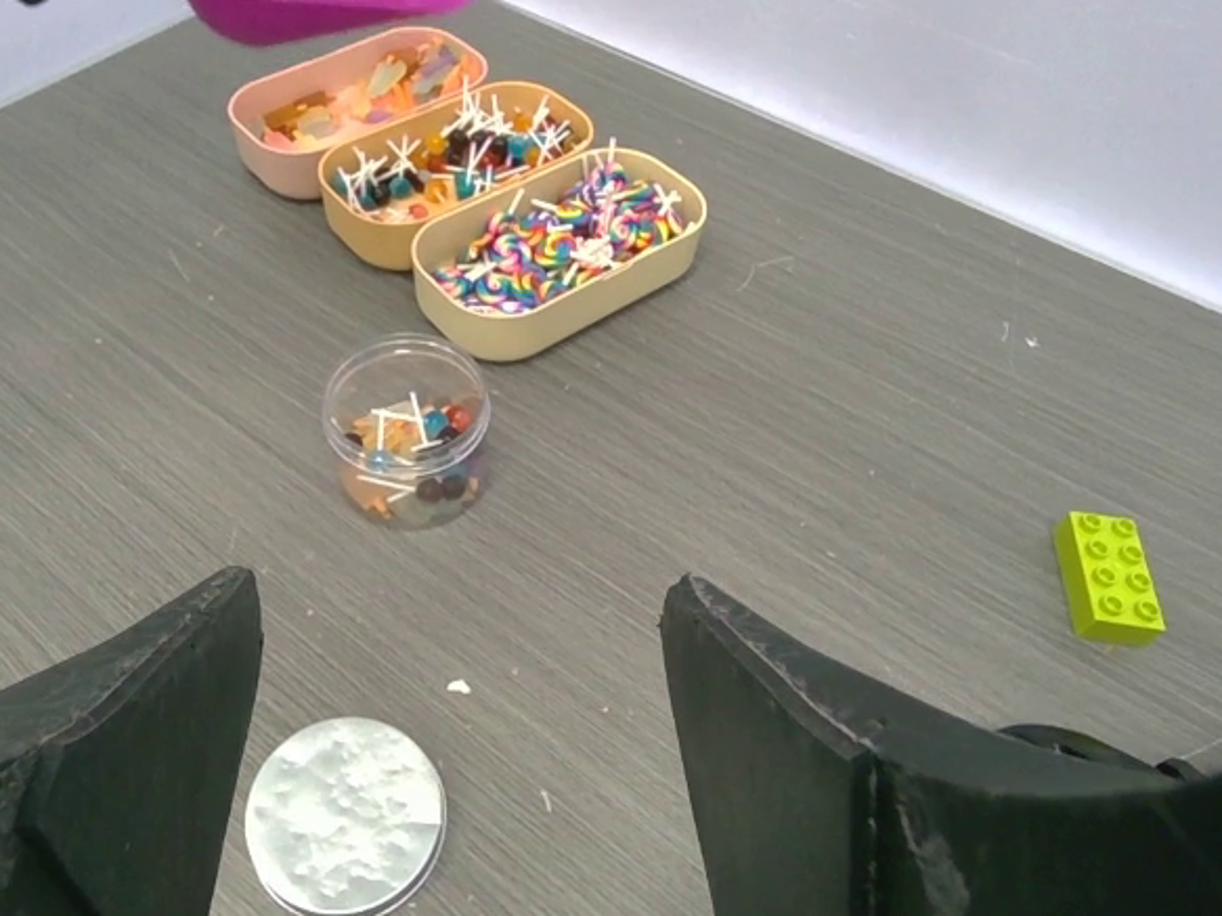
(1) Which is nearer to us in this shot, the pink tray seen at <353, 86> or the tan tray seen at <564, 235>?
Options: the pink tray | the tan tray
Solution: the tan tray
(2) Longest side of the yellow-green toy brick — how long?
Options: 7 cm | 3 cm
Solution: 7 cm
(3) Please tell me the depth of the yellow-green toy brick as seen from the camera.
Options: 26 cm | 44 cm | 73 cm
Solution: 44 cm
